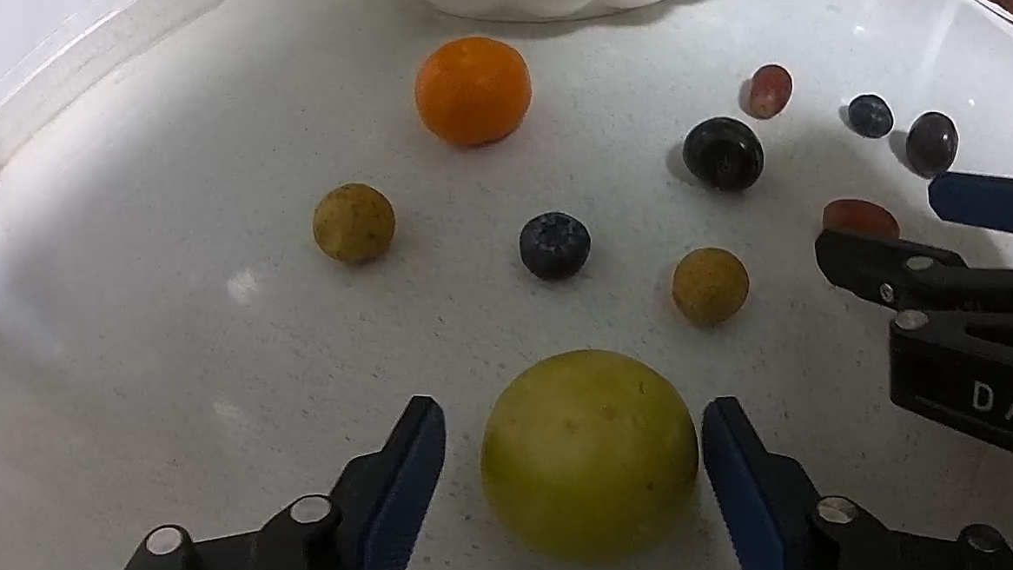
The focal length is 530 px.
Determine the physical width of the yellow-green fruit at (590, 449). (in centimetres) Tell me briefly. For the yellow-green fruit at (590, 449), the width is 4.4 cm.
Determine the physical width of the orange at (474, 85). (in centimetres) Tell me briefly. For the orange at (474, 85), the width is 4.4 cm.
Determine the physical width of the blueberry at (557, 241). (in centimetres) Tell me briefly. For the blueberry at (557, 241), the width is 2.2 cm.
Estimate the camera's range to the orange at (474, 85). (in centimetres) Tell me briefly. The orange at (474, 85) is at a depth of 18.1 cm.
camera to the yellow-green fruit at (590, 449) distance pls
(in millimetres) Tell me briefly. The camera sees the yellow-green fruit at (590, 449) at a depth of 94 mm.
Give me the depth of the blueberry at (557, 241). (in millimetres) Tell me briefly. Seen from the camera, the blueberry at (557, 241) lies at a depth of 159 mm.
